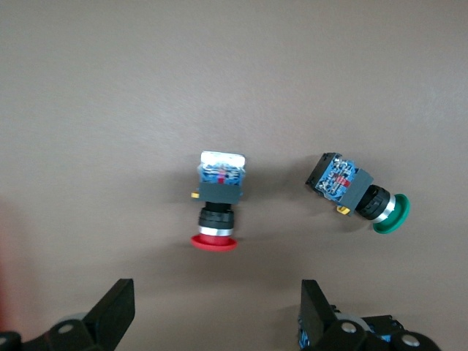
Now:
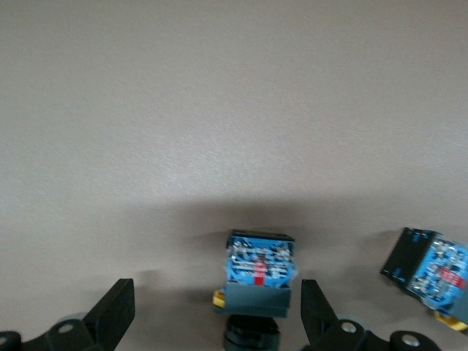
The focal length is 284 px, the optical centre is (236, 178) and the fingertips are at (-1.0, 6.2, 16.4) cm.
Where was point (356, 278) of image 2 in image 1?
[289, 187]
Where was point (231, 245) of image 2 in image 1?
[203, 158]
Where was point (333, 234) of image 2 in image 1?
[274, 156]
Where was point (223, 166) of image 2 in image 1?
[199, 107]
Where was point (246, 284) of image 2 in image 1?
[212, 182]
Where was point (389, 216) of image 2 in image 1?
[313, 144]
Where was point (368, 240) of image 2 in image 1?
[299, 161]
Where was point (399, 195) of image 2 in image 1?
[322, 130]
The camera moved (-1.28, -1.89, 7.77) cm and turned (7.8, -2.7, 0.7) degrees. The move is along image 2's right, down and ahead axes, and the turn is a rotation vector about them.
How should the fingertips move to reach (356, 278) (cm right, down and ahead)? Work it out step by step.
In image 1: (289, 187)
Lens distortion: small
Corrected for the turn = (289, 187) rotated by (-7.8, 2.7, -0.7) degrees = (304, 226)
Shift in x = 304 - 356 = -52 px
Pixels from centre = 304 - 236 = 68 px
Depth = (focal length * move right - pixels from centre * move ahead) / shift = (284 * (-1.28) - 68 * 7.77) / (-52) = (-363.52 - 528.36) / (-52) = -891.88 / (-52) = 17.2 cm
Right of the camera = (x - centre x) * depth / focal length = (356 - 236) * 17.2 / 284 = 7.3 cm
Down from the camera = (y - centre y) * depth / focal length = (278 - 178) * 17.2 / 284 = 6.1 cm
Offset = (right, down, depth) - fingertips = (7.3, 6.1, 17.2) - (-1.0, 6.2, 16.4) = (8.3, -0.1, 0.8) cm
Between the fingers? no
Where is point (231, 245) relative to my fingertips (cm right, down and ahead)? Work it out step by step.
In image 1: (203, 158)
Lens distortion: small
Corrected for the turn = (203, 158) rotated by (-7.8, 2.7, -0.7) degrees = (217, 197)
Shift in y = 197 - 245 = -48 px
Pixels from centre = 197 - 178 = 19 px
Depth = (focal length * move down - pixels from centre * move ahead) / shift = (284 * (-1.89) - 19 * 7.77) / (-48) = (-536.76 - 147.63) / (-48) = -684.39 / (-48) = 14.3 cm
Right of the camera = (x - centre x) * depth / focal length = (231 - 236) * 14.3 / 284 = -0.3 cm
Down from the camera = (y - centre y) * depth / focal length = (245 - 178) * 14.3 / 284 = 3.4 cm
Offset = (right, down, depth) - fingertips = (-0.3, 3.4, 14.3) - (-1.0, 6.2, 16.4) = (0.7, -2.8, -2.1) cm
Between the fingers? no
